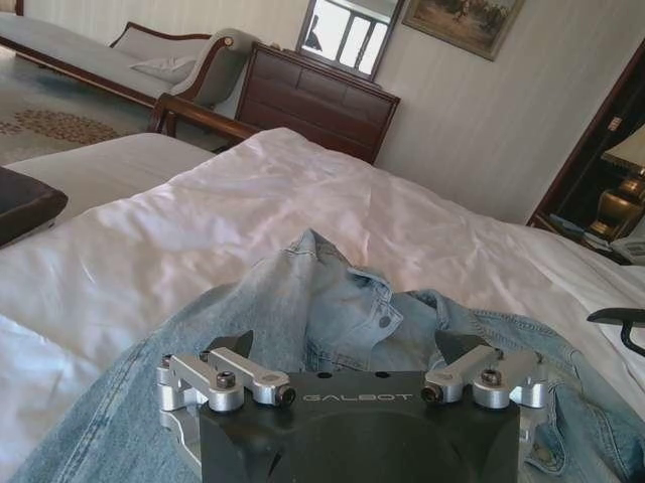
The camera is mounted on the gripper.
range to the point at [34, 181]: 55.4cm
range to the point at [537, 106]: 331.7cm
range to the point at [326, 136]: 310.5cm
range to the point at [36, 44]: 281.6cm
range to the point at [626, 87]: 307.4cm
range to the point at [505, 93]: 330.7cm
